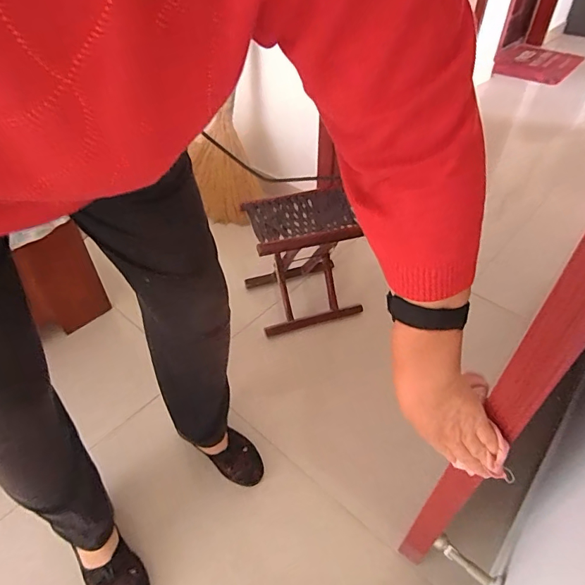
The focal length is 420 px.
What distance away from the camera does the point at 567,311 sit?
0.333 metres

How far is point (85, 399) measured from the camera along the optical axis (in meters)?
1.209

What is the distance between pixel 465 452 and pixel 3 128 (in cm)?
49.7

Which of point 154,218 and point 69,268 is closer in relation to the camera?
point 154,218

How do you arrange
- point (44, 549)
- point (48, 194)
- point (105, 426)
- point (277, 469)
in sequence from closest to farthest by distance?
1. point (48, 194)
2. point (44, 549)
3. point (277, 469)
4. point (105, 426)

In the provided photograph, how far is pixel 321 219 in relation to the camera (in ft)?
3.758

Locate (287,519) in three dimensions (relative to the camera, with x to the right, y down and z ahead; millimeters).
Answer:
(-11, 532, 994)

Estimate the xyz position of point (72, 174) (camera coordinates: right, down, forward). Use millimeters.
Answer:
(-141, -76, 272)

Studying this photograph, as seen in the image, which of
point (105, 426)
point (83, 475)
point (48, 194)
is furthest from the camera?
point (105, 426)

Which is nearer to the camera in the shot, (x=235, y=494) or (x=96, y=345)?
(x=235, y=494)

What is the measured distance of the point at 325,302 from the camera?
4.163 ft

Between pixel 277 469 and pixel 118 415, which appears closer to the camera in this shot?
pixel 277 469

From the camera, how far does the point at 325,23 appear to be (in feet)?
0.716

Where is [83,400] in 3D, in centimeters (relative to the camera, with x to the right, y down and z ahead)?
(-59.1, 30.6, 120.2)

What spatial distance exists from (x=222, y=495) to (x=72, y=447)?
42.9 cm

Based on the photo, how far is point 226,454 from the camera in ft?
3.079

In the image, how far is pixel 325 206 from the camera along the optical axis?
1.188 metres

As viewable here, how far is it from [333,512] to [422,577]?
9.08 inches

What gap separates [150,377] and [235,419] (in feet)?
1.243

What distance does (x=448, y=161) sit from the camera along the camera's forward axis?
0.947 feet

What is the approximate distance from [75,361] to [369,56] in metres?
1.243

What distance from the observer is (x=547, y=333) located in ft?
1.165

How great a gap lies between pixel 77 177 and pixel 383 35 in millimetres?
204
